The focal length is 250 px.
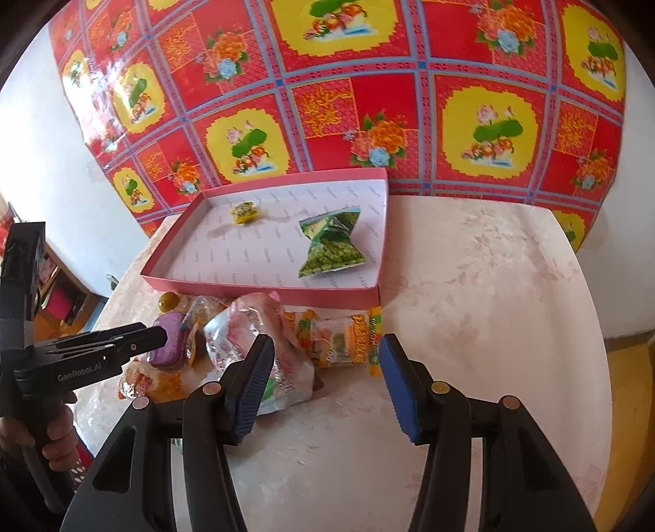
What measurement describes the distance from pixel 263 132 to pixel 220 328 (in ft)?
0.783

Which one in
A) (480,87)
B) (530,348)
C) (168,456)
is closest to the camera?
(168,456)

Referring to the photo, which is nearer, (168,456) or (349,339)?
(168,456)

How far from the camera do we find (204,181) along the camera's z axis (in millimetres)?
335

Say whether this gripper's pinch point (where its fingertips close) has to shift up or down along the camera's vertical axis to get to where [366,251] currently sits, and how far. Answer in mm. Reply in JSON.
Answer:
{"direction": "up", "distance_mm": 58}

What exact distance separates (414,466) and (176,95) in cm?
44.4

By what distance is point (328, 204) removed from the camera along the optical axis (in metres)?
0.292

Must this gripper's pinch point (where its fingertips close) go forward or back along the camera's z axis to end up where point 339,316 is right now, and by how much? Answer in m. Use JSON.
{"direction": "forward", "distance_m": 0.068}

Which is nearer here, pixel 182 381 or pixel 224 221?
pixel 182 381

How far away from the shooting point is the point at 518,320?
0.153 metres

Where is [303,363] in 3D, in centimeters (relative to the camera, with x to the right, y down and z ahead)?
(-1.4, 5.1, 13.6)

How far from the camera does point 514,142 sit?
189 mm

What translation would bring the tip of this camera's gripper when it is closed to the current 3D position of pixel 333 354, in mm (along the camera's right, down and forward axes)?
(2, 15, 27)

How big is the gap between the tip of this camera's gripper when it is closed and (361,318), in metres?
0.044

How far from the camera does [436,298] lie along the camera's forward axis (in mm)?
188

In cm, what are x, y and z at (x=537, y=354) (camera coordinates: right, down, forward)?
(15.7, 6.0, 13.2)

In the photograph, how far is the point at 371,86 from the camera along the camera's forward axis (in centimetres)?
19.7

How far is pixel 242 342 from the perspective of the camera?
133mm

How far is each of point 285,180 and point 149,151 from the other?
0.801 feet

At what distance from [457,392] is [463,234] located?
0.196 meters

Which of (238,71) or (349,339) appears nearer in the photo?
(349,339)

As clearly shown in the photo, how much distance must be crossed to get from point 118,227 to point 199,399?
0.698 meters

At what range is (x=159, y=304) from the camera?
231 mm

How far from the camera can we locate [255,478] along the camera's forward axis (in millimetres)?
125

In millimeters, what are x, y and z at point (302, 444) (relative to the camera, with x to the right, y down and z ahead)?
(-17, 112, 139)

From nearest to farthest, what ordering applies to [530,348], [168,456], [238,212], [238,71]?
[168,456] < [530,348] < [238,71] < [238,212]

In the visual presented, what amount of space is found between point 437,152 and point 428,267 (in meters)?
0.135
